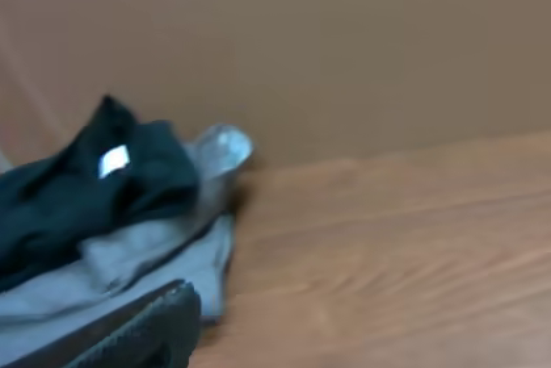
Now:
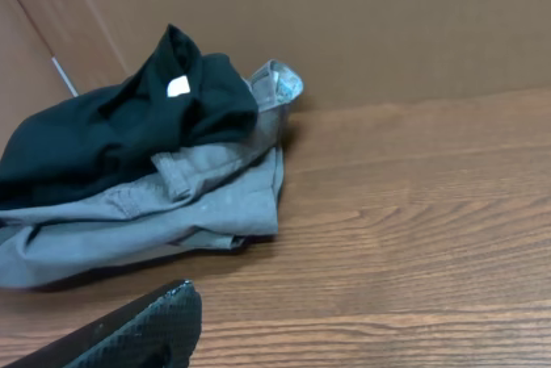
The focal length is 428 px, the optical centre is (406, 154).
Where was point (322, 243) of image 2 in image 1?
[270, 322]
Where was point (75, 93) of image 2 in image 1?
[5, 167]
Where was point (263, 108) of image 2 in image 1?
[206, 177]
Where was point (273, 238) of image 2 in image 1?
[218, 321]
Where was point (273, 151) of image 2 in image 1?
[220, 219]
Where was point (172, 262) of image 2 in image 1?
hidden
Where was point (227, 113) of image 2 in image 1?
[166, 189]
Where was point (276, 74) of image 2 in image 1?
[222, 137]
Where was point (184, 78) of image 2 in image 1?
[122, 148]
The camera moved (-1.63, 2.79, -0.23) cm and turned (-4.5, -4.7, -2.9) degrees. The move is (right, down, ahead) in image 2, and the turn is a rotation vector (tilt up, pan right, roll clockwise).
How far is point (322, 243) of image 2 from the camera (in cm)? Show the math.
Match in image 1: (270, 322)
Lens distortion: small
Corrected for the turn = (270, 322) rotated by (4.5, 4.7, 2.9) degrees = (304, 275)
Parallax in y = 275 - 243 = 32 px
Pixels from centre = 275 - 154 = 121 px
Depth = (focal length * move down - pixels from centre * move ahead) / parallax = (428 * 2.79 - 121 * (-0.23)) / 32 = (1194.12 - (-27.83)) / 32 = 1221.95 / 32 = 38.2 cm
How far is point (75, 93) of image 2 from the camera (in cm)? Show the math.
Match in image 1: (5, 167)
Lens distortion: too large to triangulate
Depth ~ 62.8 cm
